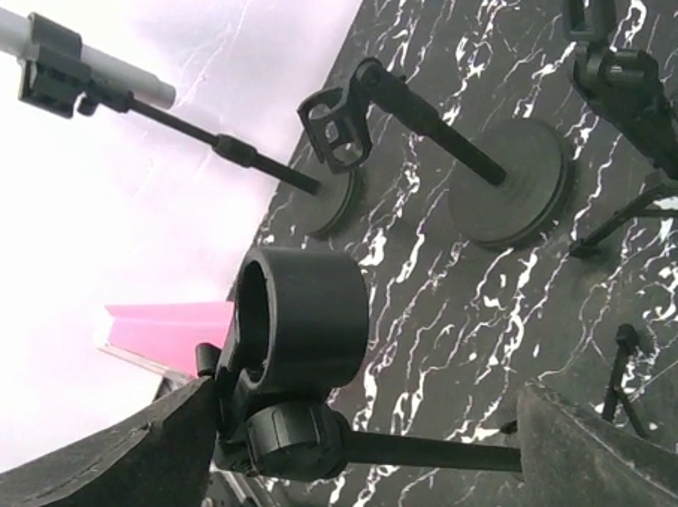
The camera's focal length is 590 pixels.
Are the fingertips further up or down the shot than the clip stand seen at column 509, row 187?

down

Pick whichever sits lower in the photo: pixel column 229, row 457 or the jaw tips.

pixel column 229, row 457

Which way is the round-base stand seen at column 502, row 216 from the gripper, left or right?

right

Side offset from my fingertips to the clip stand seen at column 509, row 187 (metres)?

0.114 metres to the right

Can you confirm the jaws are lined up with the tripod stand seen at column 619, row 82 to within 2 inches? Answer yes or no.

no

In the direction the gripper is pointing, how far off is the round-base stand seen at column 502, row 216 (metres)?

0.294 metres

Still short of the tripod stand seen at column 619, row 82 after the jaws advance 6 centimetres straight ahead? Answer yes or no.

yes

